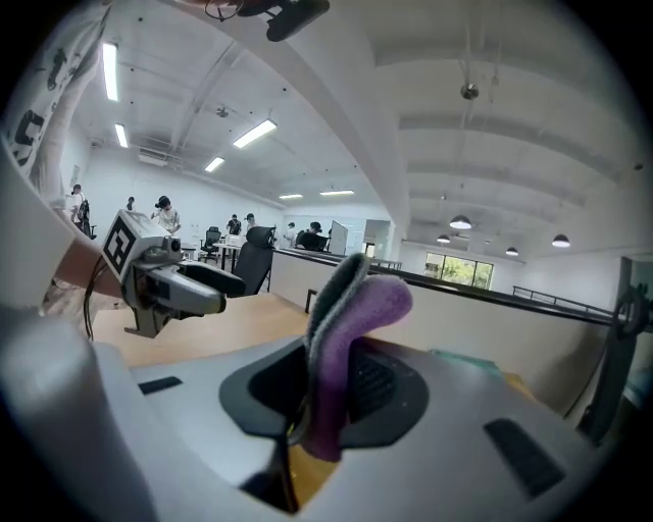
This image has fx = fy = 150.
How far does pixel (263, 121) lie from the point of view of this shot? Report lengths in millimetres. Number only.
1797
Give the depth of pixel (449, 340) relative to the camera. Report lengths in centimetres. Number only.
39.7
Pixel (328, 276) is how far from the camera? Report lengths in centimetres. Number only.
65.3
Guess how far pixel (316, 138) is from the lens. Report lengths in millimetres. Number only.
2937
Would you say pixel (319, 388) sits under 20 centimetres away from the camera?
Yes.
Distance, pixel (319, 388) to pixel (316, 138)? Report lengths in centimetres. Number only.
398.1
